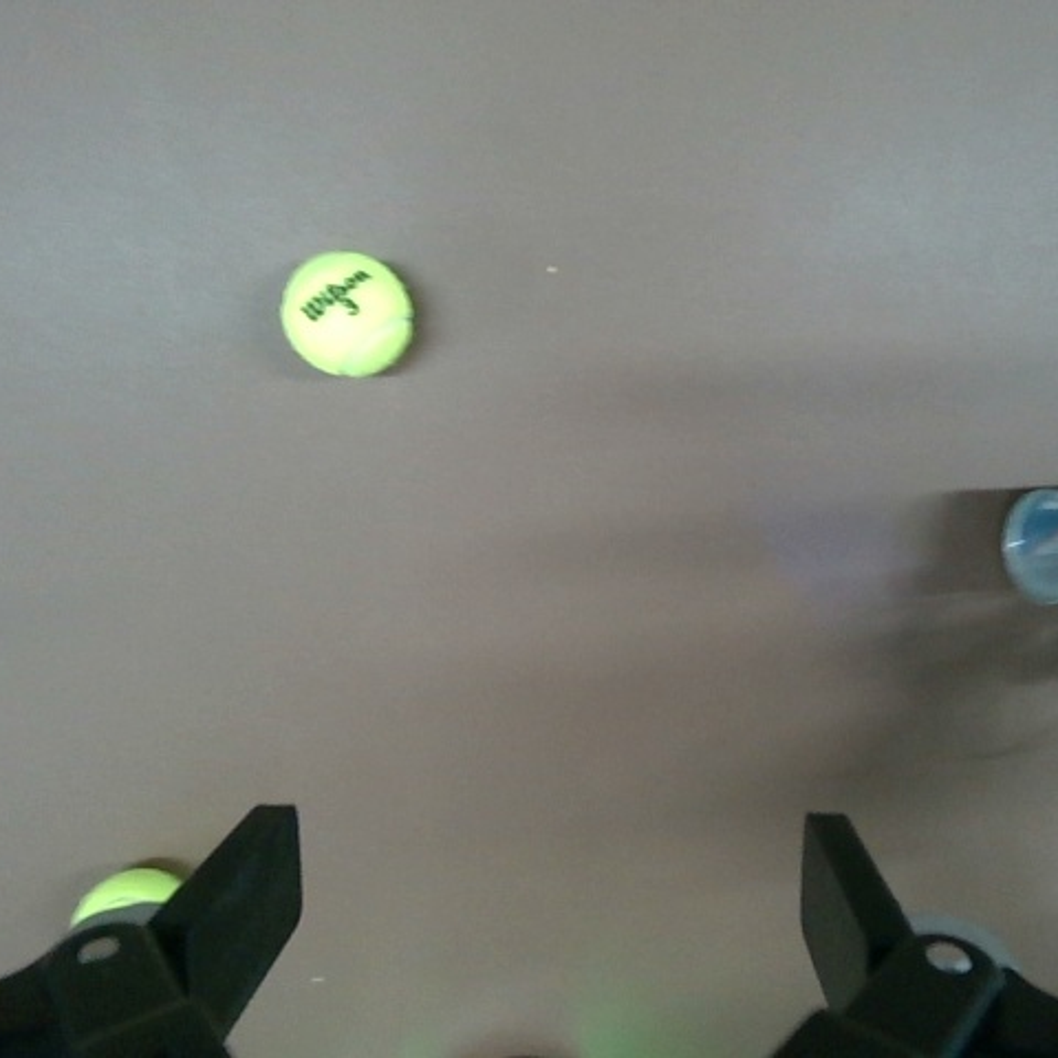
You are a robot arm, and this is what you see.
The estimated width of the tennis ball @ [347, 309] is 69 mm.
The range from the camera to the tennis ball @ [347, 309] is 451 mm.
